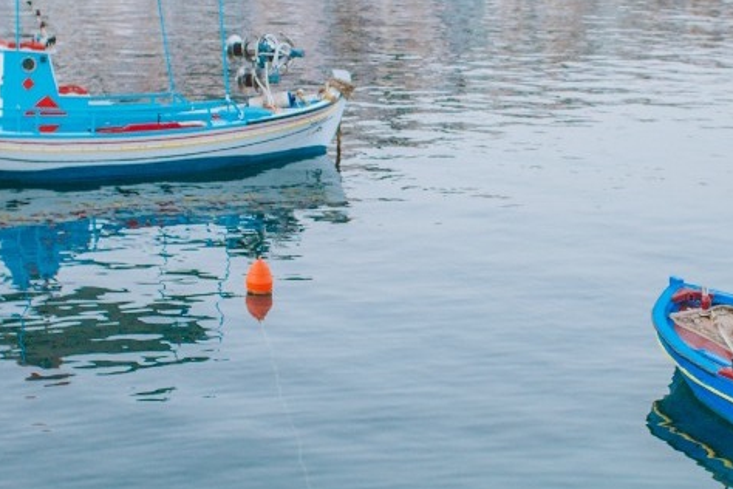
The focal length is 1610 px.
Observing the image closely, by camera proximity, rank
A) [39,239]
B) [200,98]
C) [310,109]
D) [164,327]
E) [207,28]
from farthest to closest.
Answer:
1. [207,28]
2. [200,98]
3. [310,109]
4. [39,239]
5. [164,327]

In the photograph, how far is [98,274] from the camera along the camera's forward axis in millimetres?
21559

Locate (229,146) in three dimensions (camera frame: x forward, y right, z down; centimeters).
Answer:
(2704, -230, -165)

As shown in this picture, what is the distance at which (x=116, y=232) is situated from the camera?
77.9 feet

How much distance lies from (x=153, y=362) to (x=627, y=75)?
933 inches

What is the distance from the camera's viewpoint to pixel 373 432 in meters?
16.1

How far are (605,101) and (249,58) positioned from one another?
9.50 metres

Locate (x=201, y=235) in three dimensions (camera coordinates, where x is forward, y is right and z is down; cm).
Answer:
(2375, -242, -13)

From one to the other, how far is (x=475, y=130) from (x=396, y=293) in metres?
11.3

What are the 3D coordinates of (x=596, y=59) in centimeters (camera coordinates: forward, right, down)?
(4220, 606, -487)

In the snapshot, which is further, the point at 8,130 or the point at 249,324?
the point at 8,130

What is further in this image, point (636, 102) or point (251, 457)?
point (636, 102)

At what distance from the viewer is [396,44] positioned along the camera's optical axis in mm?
44570

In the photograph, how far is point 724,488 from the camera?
15.3 metres

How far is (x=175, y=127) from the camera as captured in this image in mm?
26481

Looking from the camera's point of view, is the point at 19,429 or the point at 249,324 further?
the point at 249,324

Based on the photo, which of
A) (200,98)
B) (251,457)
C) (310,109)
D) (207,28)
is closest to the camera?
(251,457)

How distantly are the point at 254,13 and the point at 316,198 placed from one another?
26.2 metres

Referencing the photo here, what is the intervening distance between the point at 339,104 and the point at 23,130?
5.55m

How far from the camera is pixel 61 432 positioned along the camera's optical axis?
52.4 ft

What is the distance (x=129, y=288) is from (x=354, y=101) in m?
15.1

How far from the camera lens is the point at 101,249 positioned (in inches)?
899

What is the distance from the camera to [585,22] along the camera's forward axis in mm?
50578
